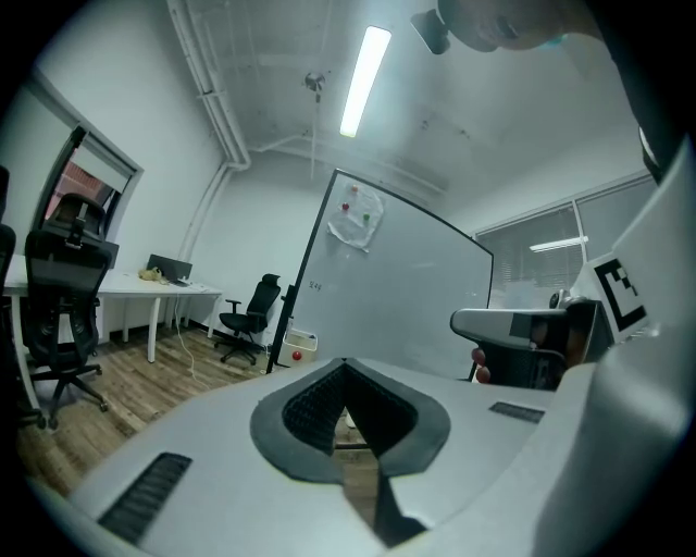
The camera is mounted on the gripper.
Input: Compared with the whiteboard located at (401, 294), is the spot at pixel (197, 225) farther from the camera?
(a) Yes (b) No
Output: a
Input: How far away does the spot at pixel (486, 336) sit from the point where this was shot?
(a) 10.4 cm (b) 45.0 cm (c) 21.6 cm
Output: a
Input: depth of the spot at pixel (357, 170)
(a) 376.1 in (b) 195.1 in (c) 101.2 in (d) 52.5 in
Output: c
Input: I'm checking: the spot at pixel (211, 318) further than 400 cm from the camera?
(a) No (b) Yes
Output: a
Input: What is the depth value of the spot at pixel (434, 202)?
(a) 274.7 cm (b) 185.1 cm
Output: a
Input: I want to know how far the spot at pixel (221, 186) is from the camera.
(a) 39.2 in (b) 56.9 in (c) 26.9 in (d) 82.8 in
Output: d
